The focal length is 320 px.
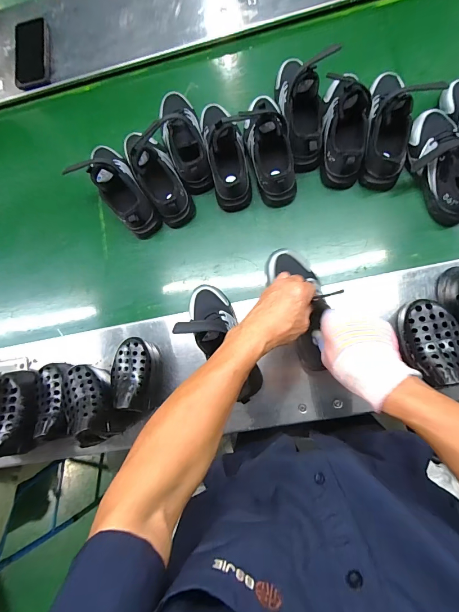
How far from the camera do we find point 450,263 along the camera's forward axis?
57.1 centimetres

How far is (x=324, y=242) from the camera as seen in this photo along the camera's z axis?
62.6 cm

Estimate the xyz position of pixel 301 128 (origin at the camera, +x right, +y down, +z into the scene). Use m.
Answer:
(0.143, -0.354, 0.633)

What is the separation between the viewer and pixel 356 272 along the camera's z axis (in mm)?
610

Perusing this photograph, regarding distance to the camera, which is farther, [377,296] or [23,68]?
[23,68]

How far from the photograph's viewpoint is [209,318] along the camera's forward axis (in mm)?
558

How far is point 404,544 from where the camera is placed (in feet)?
0.778

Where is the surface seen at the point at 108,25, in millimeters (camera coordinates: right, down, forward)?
(-276, -641, 724)

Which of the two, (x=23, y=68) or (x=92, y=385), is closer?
(x=92, y=385)

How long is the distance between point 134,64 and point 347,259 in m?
0.638

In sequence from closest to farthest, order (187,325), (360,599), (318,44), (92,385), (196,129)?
(360,599)
(187,325)
(92,385)
(196,129)
(318,44)

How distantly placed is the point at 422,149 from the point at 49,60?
818 mm

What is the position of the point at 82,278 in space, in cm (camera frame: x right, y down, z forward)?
(-32.3, -6.1, 69.7)

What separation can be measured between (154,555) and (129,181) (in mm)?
571

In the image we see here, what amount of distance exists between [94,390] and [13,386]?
0.192 meters

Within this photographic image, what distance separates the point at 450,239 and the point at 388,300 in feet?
0.569

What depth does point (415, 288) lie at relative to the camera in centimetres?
56.6

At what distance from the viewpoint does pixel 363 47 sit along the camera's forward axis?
0.676 meters

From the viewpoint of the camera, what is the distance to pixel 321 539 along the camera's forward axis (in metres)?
0.265

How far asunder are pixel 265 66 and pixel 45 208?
0.599 m

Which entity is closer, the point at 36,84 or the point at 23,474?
the point at 36,84

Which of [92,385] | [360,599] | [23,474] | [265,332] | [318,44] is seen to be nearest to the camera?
[360,599]

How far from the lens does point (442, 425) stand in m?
0.304
